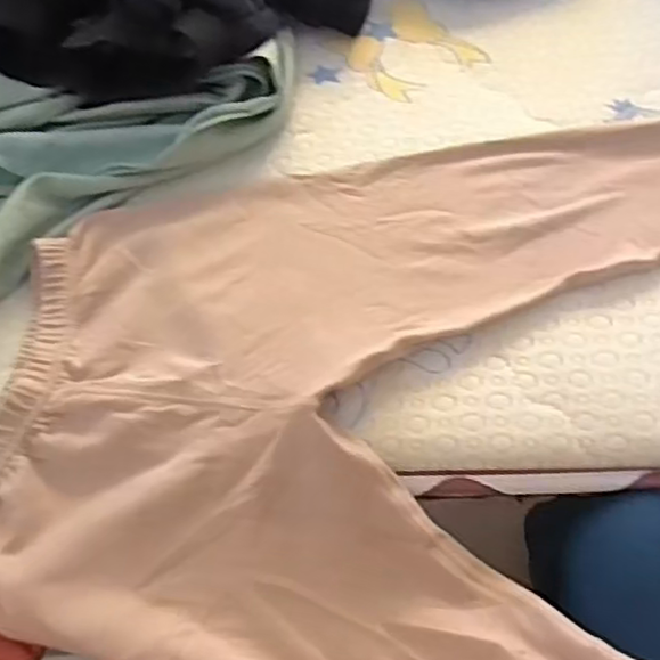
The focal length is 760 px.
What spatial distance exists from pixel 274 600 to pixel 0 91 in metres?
0.409

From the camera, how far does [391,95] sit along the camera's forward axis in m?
0.595

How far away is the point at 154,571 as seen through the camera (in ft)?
1.448

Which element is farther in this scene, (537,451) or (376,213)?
(376,213)

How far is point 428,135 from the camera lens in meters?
0.570

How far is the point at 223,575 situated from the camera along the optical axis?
0.440 meters

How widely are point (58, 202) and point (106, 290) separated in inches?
3.13

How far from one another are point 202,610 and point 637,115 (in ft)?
1.487

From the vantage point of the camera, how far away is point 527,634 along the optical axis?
1.355ft

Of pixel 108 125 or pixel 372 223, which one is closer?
pixel 372 223

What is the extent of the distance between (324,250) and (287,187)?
0.067 meters

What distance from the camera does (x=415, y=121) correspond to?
57.9 cm

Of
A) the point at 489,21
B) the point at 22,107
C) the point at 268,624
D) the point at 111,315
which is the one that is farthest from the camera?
the point at 489,21

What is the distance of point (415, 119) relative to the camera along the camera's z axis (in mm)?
580

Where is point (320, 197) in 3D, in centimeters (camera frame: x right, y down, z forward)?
(-0.6, -9.4, 54.4)

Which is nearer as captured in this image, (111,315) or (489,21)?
(111,315)

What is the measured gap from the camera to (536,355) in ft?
1.524

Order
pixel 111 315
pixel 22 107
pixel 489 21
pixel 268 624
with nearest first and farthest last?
pixel 268 624, pixel 111 315, pixel 22 107, pixel 489 21

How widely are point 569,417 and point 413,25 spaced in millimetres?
366

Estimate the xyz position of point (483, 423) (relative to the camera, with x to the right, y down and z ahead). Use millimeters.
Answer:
(91, 55, 446)

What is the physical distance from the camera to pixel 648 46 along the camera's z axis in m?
0.599

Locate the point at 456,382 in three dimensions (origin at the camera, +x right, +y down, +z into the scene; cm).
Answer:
(7.7, 3.2, 46.1)

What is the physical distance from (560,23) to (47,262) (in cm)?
44.3
